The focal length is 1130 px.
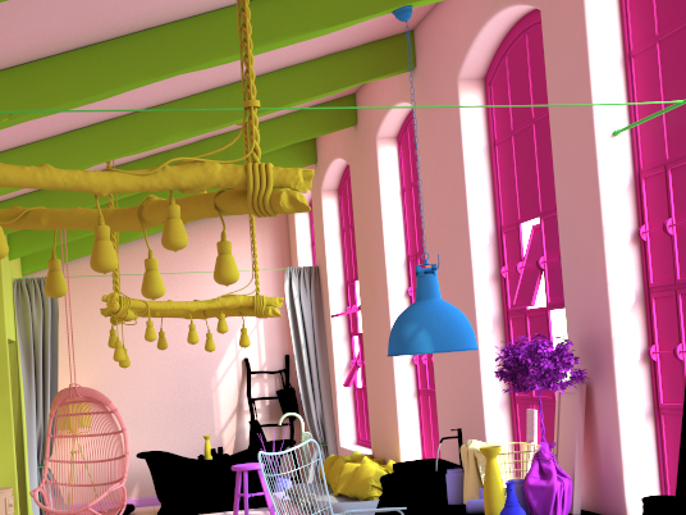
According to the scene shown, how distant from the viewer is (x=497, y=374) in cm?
576

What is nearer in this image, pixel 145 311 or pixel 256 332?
pixel 145 311

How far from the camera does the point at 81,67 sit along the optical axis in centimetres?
614

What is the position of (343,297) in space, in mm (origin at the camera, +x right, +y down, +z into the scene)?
(8, 446, 12492)

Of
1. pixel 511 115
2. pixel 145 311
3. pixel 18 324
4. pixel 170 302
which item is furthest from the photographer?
pixel 18 324

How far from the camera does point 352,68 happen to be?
28.1 feet

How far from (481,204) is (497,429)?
153 cm

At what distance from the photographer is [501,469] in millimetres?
6186

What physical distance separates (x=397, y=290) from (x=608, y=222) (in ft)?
14.4

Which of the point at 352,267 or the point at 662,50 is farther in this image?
the point at 352,267

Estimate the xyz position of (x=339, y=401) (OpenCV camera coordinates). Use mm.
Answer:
(-35, 1578, 12369)

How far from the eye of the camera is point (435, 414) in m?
9.44

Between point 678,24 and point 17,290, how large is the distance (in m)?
8.70

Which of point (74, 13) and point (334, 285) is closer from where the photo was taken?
point (74, 13)

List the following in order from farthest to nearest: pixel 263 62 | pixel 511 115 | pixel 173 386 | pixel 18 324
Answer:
pixel 173 386
pixel 18 324
pixel 263 62
pixel 511 115

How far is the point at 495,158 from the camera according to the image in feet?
25.3

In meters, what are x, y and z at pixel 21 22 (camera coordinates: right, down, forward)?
(-1.51, -1.10, 5.41)

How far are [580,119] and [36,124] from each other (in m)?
3.66

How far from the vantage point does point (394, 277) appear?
9949mm

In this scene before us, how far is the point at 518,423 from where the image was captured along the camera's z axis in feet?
24.7

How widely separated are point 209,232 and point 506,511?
9477 millimetres

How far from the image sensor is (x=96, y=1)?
18.0ft

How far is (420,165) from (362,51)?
956 millimetres
